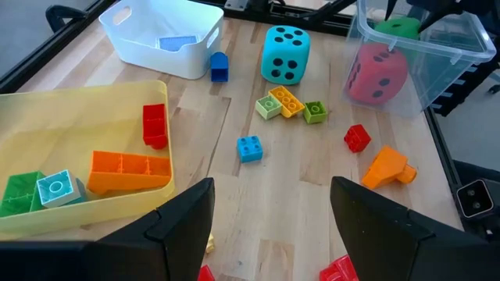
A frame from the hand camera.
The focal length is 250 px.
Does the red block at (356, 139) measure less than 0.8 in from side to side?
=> No.
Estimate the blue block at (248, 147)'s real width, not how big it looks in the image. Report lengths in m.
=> 0.035 m.
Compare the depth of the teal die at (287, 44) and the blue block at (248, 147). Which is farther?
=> The teal die.
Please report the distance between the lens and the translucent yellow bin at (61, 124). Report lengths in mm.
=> 393 mm.
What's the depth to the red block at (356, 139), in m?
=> 0.393 m.
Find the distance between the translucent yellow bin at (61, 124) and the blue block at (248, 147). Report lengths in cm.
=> 29.7 cm.
